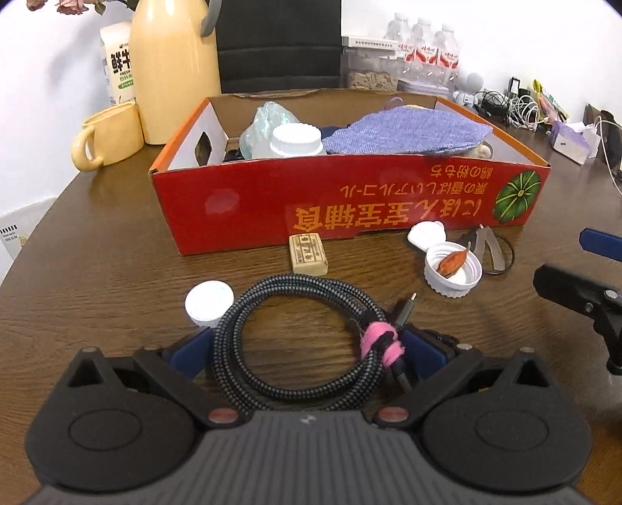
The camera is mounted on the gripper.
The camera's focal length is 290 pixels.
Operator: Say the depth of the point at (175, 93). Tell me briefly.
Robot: The point at (175, 93) sits 33.3cm from the camera.
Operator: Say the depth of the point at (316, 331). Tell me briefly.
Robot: The point at (316, 331) sits 16.2cm from the camera.
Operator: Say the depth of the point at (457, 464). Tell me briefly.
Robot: The point at (457, 464) sits 4.0cm from the camera.
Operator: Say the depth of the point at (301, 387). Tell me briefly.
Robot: The point at (301, 387) sits 13.7cm from the camera.
